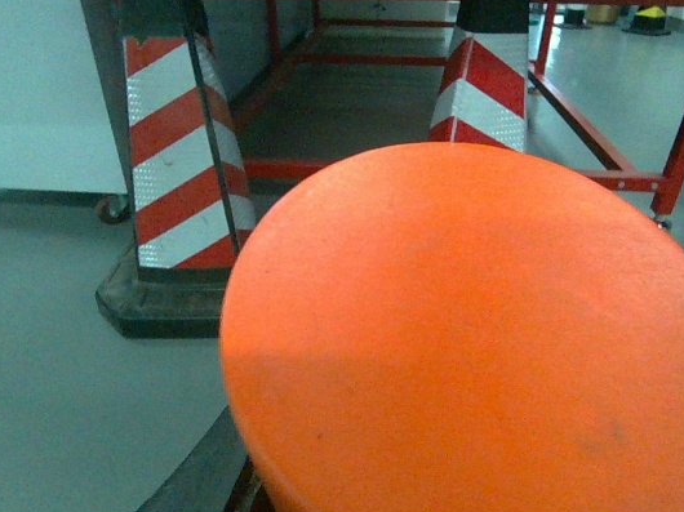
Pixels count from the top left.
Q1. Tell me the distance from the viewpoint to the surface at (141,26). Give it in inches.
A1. 31.1

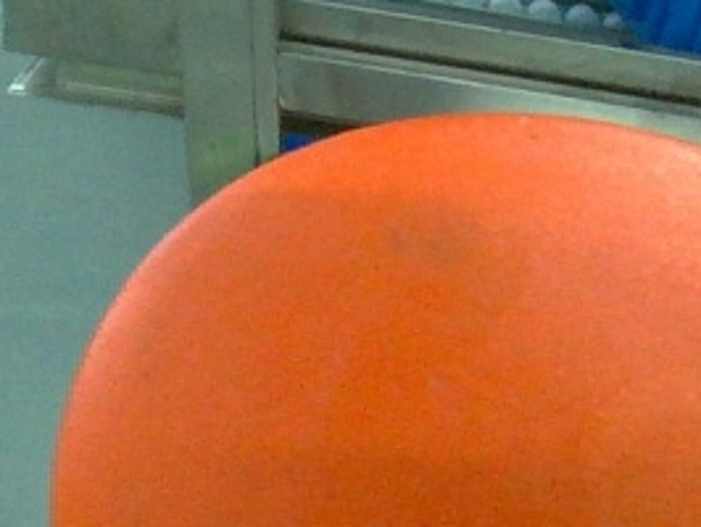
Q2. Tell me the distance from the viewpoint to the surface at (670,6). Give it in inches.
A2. 32.0

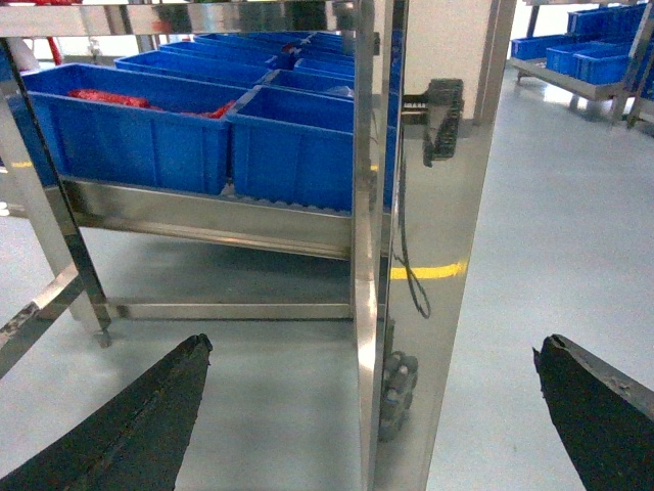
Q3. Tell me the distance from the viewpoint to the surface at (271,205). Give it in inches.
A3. 33.6

